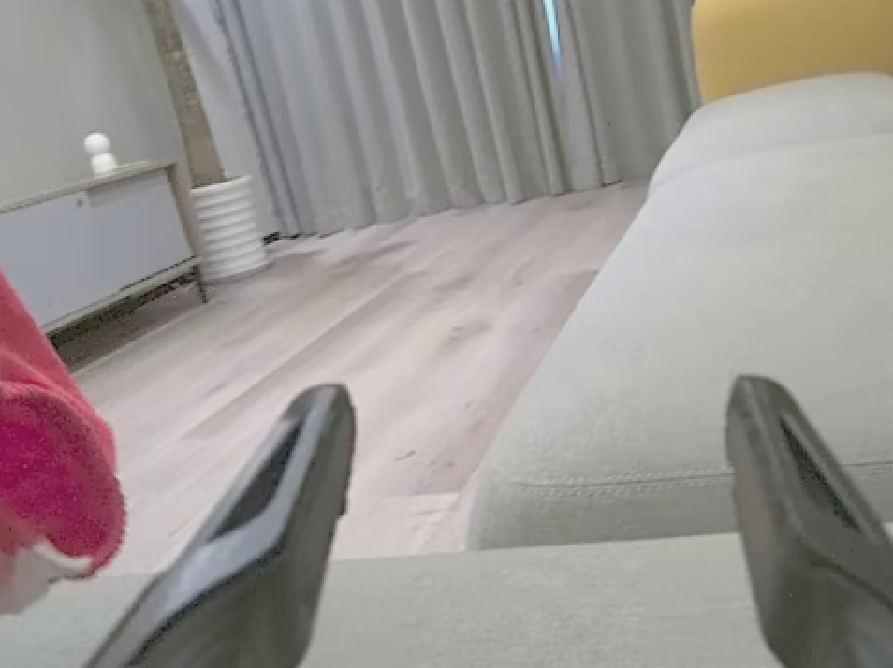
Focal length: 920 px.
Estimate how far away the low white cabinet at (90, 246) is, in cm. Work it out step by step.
Physical size ≈ 34.5 cm
Edge pixels: (72, 188), (109, 305)
Size in pixels = √((109 − 72)² + (305 − 188)²) = 123 px
Depth = focal length × physical size / size in pixels = 920 × 34.5 / 123 = 258.0 cm
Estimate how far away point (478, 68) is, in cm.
365.8
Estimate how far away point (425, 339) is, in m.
2.14
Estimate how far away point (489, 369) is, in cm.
185.7
